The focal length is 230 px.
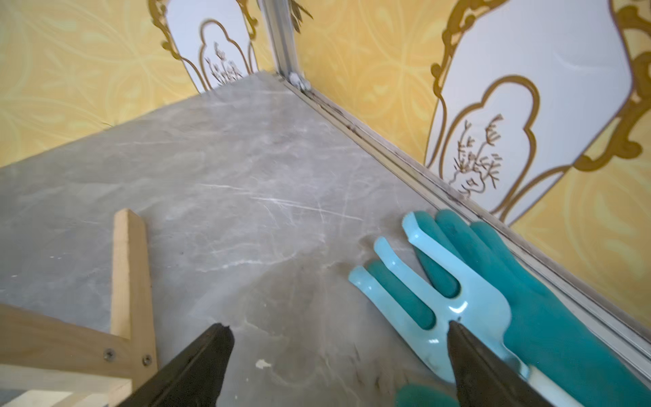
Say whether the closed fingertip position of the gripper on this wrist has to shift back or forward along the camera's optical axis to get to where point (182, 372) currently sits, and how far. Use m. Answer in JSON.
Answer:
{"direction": "back", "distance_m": 0.019}

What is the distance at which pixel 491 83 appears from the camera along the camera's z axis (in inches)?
8.59

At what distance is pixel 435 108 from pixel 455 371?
262 millimetres

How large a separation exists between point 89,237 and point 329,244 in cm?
24.4

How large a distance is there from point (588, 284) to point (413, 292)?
18.6 centimetres

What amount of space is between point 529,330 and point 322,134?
0.271 m

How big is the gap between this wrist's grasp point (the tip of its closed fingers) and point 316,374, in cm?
7.1

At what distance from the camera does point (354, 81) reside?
36.2cm

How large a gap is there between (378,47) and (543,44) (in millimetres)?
183

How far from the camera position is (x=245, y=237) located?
21.4 centimetres

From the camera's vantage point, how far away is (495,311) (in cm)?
14.5

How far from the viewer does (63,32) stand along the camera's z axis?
12.12 inches

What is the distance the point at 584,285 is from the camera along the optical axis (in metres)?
0.210

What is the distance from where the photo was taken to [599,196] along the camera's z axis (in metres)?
0.186

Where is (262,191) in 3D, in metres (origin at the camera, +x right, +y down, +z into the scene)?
(-0.076, -0.014, 0.250)

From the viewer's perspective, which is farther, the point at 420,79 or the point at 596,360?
the point at 420,79

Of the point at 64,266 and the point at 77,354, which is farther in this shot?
the point at 64,266

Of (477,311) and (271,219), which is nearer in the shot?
(477,311)

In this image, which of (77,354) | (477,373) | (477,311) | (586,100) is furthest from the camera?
(586,100)

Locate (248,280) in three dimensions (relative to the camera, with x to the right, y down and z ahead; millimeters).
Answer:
(-69, 58, 187)

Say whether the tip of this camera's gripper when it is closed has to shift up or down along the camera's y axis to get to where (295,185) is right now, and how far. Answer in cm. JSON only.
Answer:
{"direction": "up", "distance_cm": 7.0}

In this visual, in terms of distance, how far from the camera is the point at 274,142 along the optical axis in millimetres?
307

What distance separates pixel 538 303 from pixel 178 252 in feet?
0.914

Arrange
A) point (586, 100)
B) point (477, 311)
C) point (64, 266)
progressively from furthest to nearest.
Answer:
point (64, 266) → point (586, 100) → point (477, 311)

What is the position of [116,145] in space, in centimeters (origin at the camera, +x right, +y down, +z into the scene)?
(-31.3, -8.0, 33.0)

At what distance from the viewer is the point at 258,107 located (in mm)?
368

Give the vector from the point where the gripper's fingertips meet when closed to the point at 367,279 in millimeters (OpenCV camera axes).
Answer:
(24, 0, 71)
